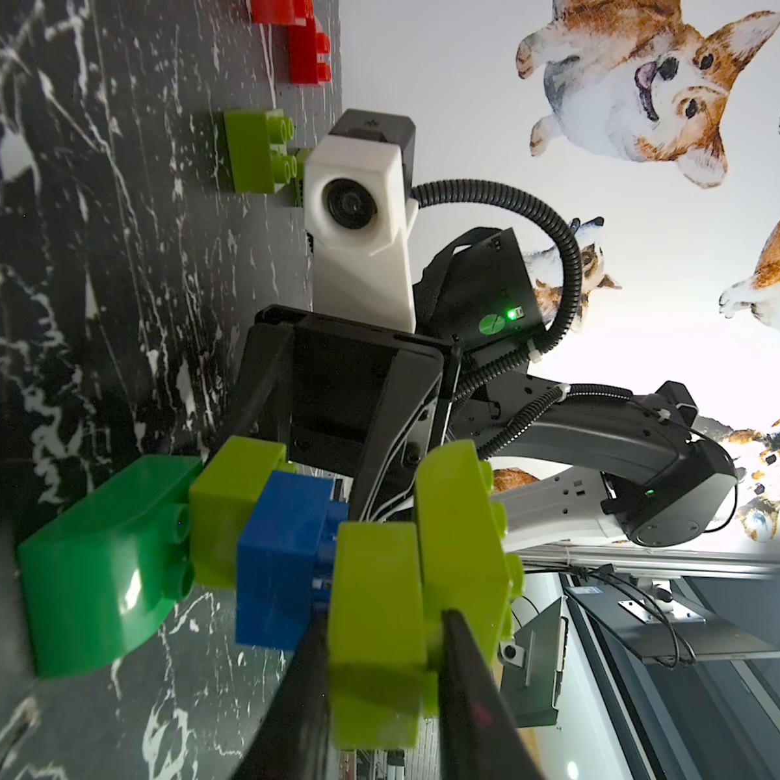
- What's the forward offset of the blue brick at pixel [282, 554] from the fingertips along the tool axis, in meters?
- 0.016 meters
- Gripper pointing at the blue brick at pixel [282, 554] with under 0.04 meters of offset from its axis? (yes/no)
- yes
